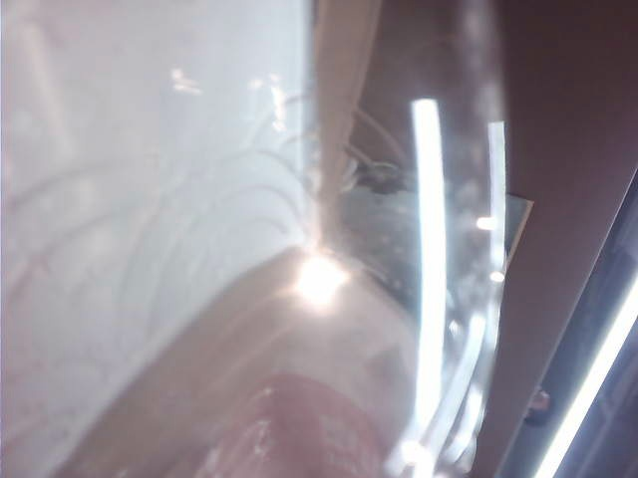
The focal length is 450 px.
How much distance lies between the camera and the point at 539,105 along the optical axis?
47.4 cm

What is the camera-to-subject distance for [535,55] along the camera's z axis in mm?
459

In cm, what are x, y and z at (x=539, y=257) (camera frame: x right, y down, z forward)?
(24.8, 2.3, 52.4)

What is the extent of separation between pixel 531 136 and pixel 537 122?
1.5 centimetres

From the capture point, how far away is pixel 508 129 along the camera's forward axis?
1.593 feet

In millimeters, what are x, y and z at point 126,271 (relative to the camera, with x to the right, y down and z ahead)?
(-166, 28, 380)

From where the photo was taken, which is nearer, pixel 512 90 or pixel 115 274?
pixel 115 274

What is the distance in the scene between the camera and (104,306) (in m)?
0.365

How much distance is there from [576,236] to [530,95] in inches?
6.49

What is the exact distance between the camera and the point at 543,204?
1.649 feet

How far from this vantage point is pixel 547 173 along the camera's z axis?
492 millimetres

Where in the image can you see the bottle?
[199,248]

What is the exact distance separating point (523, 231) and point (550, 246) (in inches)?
1.38

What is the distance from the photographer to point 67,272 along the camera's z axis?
1.132ft

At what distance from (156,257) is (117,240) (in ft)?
0.120

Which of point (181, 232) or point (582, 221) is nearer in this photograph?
point (181, 232)

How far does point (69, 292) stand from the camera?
0.346m
